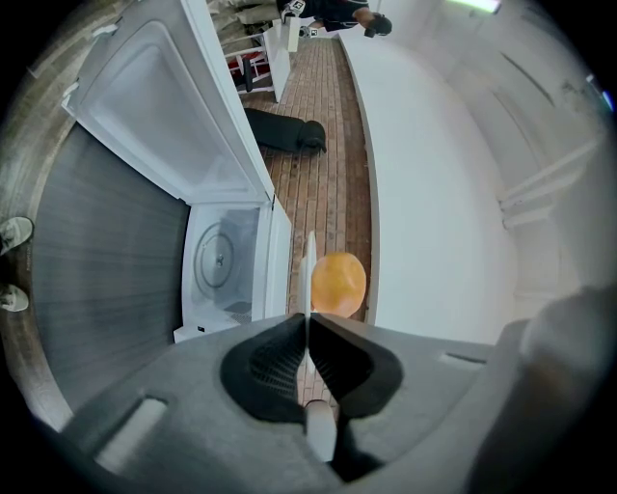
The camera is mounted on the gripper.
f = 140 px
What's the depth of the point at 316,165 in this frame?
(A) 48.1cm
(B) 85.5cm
B
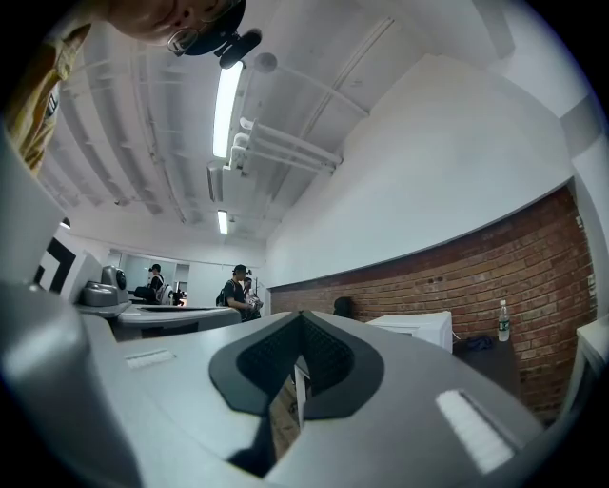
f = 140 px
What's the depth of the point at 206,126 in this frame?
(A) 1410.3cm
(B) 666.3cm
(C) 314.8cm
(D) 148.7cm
D
